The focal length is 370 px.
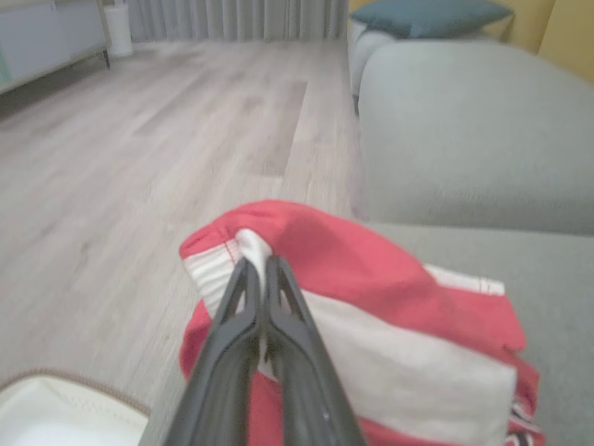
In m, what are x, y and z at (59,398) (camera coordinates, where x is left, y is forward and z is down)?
(0.352, 0.495, 0.261)

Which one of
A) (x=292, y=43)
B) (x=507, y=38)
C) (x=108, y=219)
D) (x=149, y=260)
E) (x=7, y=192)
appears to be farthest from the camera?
(x=292, y=43)

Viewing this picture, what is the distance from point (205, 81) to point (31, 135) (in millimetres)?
1076

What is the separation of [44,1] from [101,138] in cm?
107.3

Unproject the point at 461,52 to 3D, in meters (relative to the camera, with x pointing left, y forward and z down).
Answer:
(-0.507, 1.190, -0.527)

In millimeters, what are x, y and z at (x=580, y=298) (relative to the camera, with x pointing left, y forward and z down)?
(-249, 336, 67)

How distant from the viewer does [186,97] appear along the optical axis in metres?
2.011

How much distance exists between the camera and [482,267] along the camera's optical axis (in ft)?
1.223

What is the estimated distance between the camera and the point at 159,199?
1159mm

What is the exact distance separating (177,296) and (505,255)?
0.669 meters

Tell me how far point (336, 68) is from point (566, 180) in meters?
2.226

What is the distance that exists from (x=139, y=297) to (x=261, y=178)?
2.024 feet

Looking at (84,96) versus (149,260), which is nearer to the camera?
(149,260)

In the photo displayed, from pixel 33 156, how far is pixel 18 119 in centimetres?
57.6

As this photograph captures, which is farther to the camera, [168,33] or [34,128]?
[168,33]

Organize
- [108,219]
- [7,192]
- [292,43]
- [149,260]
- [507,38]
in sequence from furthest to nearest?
[292,43]
[507,38]
[7,192]
[108,219]
[149,260]

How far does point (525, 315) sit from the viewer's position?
0.318 m

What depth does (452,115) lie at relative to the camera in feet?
2.465

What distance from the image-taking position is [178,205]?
3.713ft

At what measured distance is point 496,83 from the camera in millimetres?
907

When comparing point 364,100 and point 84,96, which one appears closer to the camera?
point 364,100

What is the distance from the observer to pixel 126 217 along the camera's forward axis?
107.1 cm

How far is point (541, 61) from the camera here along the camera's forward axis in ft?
3.835
